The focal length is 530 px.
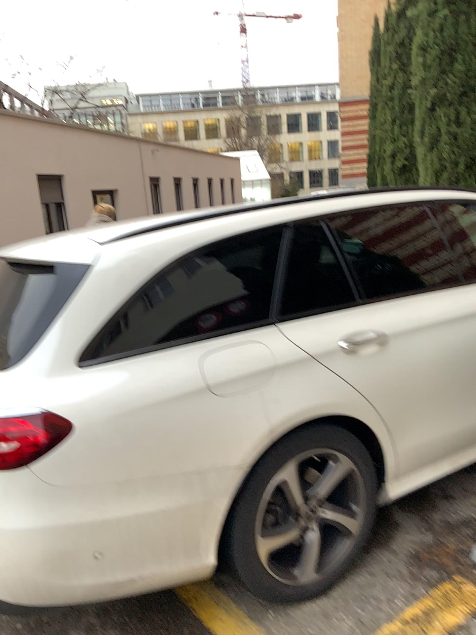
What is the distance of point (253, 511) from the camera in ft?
5.77

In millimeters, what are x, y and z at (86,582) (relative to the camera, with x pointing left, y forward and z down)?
(445, 1560, 807)

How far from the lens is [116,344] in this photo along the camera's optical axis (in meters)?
1.67

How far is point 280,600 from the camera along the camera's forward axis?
189 centimetres

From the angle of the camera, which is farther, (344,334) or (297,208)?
(297,208)

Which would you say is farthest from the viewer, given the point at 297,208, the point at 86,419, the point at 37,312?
the point at 297,208

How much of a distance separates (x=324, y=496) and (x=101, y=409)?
0.92m

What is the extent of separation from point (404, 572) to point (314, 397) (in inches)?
32.2

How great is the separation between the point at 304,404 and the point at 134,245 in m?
0.80

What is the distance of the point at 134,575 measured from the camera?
5.29 ft

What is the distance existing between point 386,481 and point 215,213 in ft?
4.12

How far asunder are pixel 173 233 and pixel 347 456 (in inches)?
41.0

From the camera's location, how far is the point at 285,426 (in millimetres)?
1769

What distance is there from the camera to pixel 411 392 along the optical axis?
2.08 meters

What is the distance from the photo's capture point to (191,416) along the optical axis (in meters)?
1.63

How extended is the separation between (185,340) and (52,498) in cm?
62

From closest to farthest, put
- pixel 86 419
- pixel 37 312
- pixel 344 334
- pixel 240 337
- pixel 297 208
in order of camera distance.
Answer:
pixel 86 419 → pixel 37 312 → pixel 240 337 → pixel 344 334 → pixel 297 208

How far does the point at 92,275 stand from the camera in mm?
1705

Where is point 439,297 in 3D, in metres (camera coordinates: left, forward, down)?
(-0.86, 2.23, -0.05)

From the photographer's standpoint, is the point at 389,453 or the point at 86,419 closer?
the point at 86,419

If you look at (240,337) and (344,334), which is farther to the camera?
(344,334)

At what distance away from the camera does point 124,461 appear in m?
1.55

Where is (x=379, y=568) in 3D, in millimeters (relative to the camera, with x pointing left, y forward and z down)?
(-556, 2055, 1004)
